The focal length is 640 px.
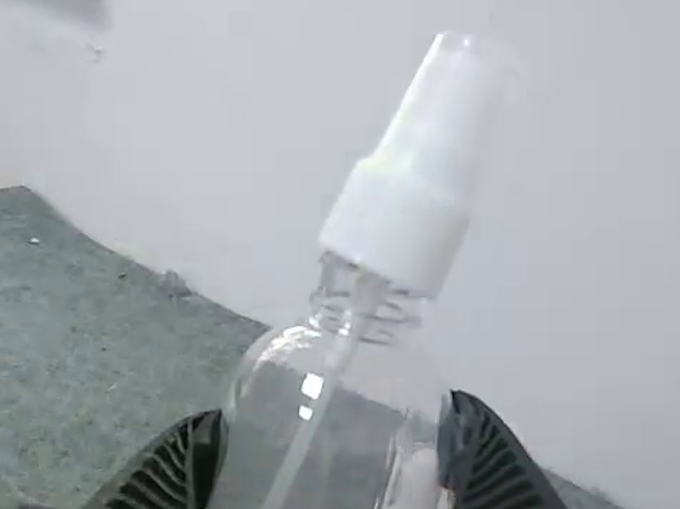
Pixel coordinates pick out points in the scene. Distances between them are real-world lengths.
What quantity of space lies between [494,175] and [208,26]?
0.28 m

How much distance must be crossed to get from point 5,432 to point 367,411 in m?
0.35

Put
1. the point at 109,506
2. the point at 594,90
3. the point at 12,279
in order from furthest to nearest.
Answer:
1. the point at 12,279
2. the point at 594,90
3. the point at 109,506

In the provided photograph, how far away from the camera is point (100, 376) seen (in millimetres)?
466

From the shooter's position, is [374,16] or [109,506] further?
[374,16]

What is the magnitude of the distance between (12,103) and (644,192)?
62.6 centimetres

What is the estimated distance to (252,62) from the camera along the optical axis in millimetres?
538

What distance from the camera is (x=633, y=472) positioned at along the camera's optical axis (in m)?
0.45

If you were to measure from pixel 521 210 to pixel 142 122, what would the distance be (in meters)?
0.37

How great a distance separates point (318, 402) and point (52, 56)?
2.115 ft

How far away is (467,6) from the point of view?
1.434ft

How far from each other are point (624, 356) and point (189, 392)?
308 millimetres

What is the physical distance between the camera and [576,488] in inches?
17.92

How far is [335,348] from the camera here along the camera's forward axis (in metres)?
0.12

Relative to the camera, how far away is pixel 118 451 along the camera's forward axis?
40.2cm

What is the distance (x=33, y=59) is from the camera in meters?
0.67

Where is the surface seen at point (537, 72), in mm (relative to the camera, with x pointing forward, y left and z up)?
(421, -127, 117)

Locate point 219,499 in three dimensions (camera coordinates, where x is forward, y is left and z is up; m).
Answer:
(0.124, 0.023, -0.048)

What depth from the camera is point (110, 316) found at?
541 millimetres

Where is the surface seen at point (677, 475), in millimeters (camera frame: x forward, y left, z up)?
(434, -233, -152)

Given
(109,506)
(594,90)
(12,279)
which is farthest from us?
(12,279)

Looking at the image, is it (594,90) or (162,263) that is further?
(162,263)

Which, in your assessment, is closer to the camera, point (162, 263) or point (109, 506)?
point (109, 506)
